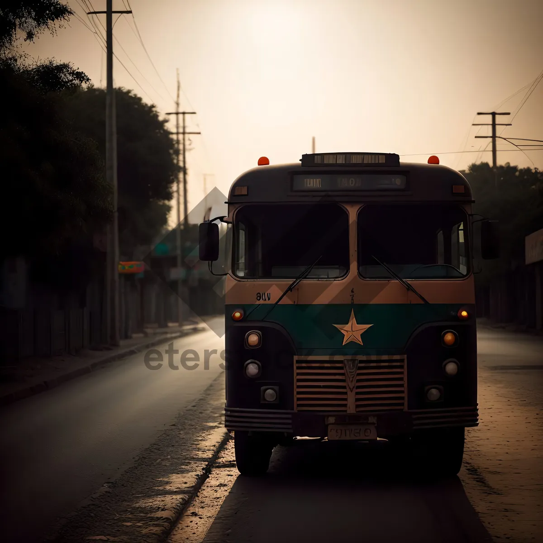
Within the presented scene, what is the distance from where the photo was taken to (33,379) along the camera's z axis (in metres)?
18.2

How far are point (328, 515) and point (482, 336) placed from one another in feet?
104

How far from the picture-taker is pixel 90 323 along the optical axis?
28812mm

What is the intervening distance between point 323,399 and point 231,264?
1.62 m

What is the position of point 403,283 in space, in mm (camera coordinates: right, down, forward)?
(1243, 113, 7918)

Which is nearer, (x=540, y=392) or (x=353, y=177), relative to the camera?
(x=353, y=177)

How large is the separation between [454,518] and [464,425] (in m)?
1.30

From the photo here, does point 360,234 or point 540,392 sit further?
point 540,392

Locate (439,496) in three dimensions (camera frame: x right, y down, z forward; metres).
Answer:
(1.48, 1.98, 7.40)

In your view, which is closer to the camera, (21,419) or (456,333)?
(456,333)

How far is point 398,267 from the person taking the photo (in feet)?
26.8

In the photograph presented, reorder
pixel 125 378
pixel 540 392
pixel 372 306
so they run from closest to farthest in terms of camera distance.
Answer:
pixel 372 306, pixel 540 392, pixel 125 378

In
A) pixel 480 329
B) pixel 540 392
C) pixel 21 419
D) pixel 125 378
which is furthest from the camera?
pixel 480 329

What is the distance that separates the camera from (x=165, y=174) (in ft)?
127

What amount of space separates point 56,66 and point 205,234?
395 inches

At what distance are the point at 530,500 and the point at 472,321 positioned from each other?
1726 mm

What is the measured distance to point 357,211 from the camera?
8.13m

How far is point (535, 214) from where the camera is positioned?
128 ft

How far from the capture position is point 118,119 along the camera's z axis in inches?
1510

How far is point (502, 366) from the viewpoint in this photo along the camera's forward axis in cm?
2120

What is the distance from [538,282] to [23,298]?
23660mm

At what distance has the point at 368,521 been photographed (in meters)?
6.53

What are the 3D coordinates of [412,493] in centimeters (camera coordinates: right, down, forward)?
(127, 199, 752)
